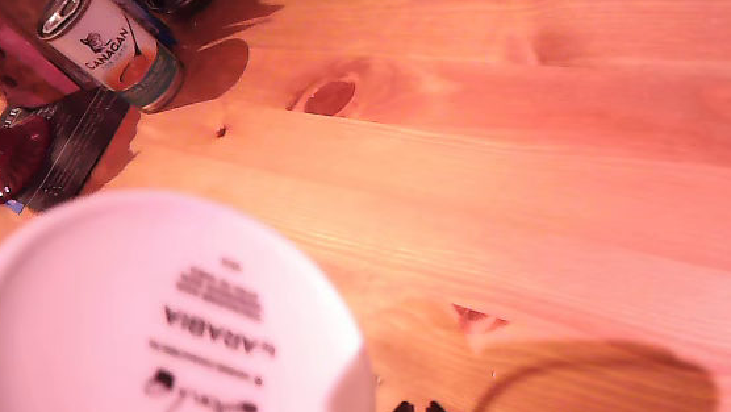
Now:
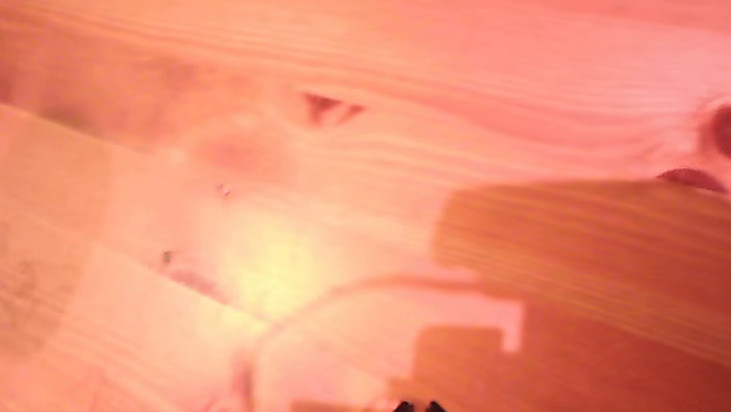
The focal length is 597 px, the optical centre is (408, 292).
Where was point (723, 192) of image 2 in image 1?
out of view
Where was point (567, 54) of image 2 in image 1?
[689, 297]
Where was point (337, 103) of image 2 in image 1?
[483, 315]
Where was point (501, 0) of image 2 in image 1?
[628, 249]
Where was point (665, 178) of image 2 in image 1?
out of view
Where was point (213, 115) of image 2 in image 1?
[369, 314]
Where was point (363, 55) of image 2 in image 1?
[507, 280]
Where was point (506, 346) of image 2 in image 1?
out of view
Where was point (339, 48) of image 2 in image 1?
[485, 271]
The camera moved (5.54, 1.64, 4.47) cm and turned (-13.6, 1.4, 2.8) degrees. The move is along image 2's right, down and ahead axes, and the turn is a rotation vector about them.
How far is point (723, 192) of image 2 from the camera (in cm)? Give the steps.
In image 1: out of view, so can't triangulate
Depth: about 17.0 cm
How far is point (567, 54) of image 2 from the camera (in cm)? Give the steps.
In image 1: (689, 297)
Lens distortion: small
Without the rotation = (689, 297) rotated by (13.6, -1.4, -2.8) degrees = (676, 140)
Disparity in x = 676 - 567 = 109 px
Pixels from centre = 676 - 408 = 268 px
Depth = (focal length * move right - pixels from centre * move ahead) / disparity = (597 * 5.54 - 268 * 4.47) / 109 = (3307.38 - 1197.96) / 109 = 2109.42 / 109 = 19.4 cm
